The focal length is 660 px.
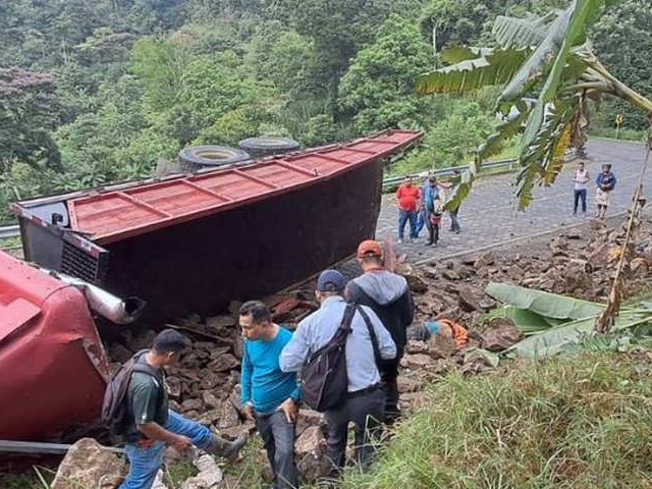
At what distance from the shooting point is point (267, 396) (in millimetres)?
3567

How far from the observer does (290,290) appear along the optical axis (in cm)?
792

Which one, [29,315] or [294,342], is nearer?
[294,342]

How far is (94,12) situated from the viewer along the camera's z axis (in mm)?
46979

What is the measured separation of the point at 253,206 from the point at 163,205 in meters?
1.07

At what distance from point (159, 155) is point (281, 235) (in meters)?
16.2

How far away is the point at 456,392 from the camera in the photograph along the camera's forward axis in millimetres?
3120

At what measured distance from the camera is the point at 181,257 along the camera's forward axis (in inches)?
258

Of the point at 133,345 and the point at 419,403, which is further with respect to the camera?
the point at 133,345

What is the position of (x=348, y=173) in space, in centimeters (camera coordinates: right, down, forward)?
(30, -92, 863)

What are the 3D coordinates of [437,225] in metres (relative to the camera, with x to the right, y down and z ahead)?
(1.69, -0.29, 10.08)

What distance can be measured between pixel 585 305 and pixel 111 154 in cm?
2039

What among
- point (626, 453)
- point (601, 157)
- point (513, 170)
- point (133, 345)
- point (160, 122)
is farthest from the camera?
point (160, 122)

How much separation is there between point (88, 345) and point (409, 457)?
228cm

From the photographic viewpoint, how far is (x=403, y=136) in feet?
33.4

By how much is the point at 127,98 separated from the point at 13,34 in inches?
583

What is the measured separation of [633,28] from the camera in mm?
25724

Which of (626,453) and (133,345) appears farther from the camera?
(133,345)

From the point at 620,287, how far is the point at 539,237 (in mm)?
6658

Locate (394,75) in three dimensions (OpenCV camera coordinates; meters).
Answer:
(2.45, -6.03, 23.72)

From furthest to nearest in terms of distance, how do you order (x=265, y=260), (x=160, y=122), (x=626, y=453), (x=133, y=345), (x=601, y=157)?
(x=160, y=122), (x=601, y=157), (x=265, y=260), (x=133, y=345), (x=626, y=453)

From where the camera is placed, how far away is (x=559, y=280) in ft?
23.5

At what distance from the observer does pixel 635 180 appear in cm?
1663
